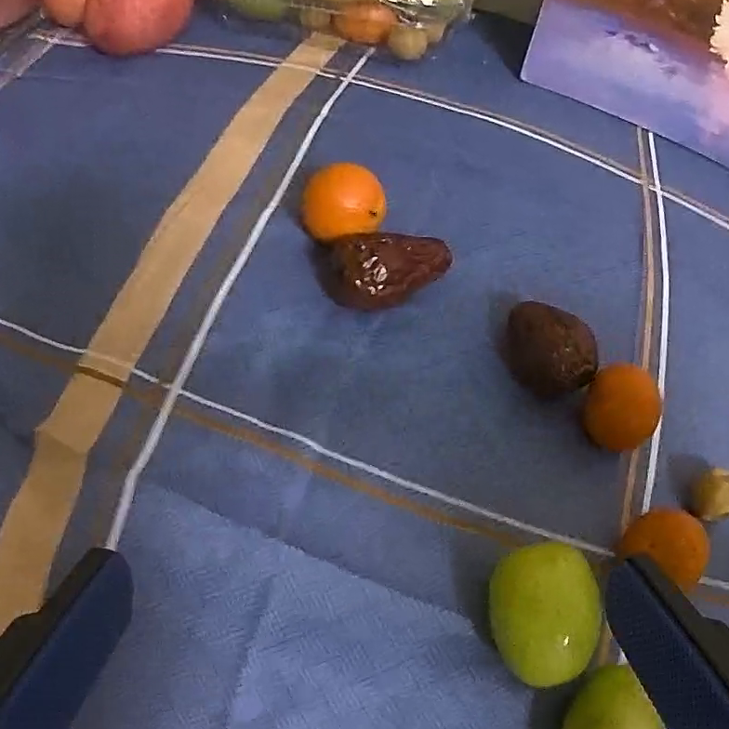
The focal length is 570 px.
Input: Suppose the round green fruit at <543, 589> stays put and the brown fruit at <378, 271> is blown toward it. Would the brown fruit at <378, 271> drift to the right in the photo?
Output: yes
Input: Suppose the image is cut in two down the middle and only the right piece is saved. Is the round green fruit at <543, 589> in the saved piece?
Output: yes
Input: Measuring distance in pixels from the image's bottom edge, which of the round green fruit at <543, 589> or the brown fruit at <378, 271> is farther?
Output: the brown fruit
